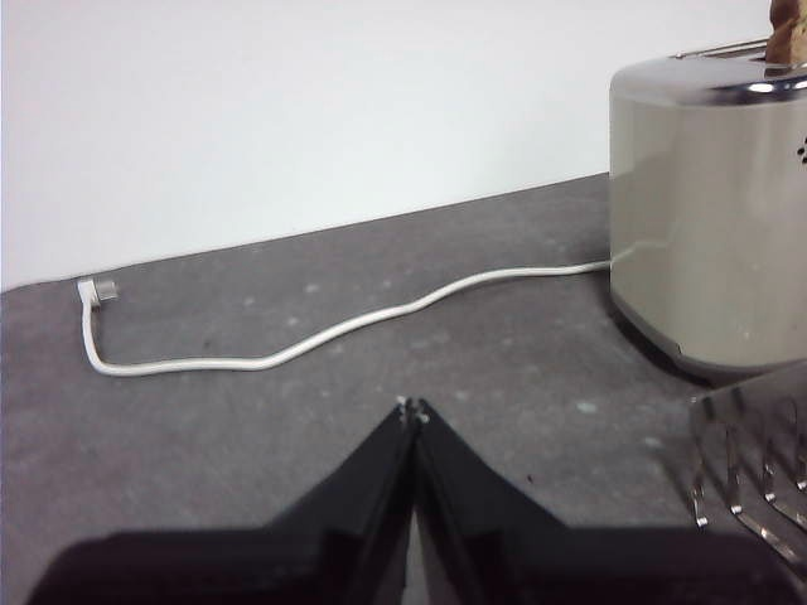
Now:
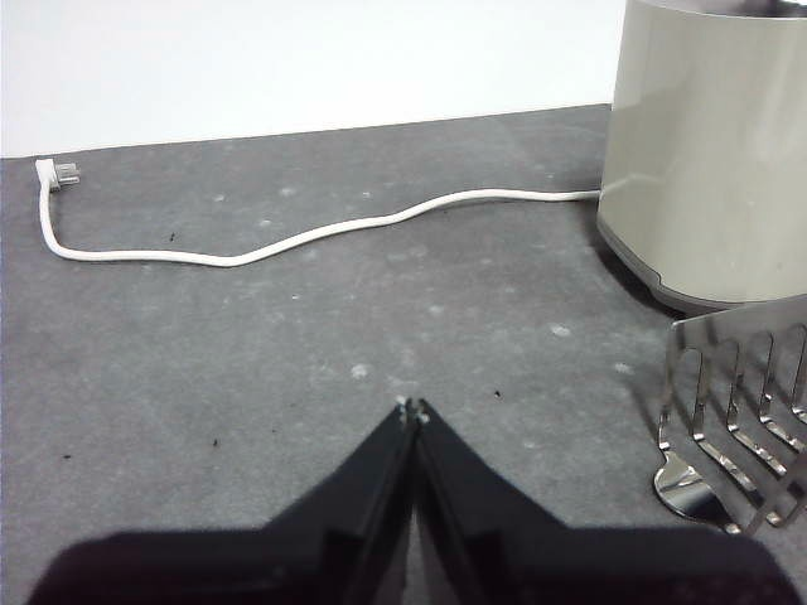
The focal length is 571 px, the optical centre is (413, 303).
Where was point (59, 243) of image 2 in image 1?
[102, 360]
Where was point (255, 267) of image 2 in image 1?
[285, 368]
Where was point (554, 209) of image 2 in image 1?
[569, 283]
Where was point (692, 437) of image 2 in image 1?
[730, 510]
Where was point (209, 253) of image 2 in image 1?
[242, 357]
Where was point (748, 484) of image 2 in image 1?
[792, 557]
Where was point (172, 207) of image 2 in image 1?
[205, 314]
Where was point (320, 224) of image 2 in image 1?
[345, 318]
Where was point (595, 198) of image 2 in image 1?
[607, 268]
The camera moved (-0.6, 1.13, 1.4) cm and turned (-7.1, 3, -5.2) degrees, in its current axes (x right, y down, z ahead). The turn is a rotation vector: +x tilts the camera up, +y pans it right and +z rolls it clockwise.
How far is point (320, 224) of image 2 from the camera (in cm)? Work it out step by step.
Match in image 1: (345, 318)
Lens distortion: small
With the camera's turn undone = (345, 318) rotated by (7.1, -3, 5.2) degrees = (316, 239)
Shift in y = 239 - 224 = 15 px
Pixels from centre = 239 - 303 = -64 px
Depth = (focal length * move down - pixels from centre * move ahead) / shift = (571 * 1.13 - (-64) * 1.4) / 15 = (645.23 - (-89.6)) / 15 = 734.83 / 15 = 49.0 cm
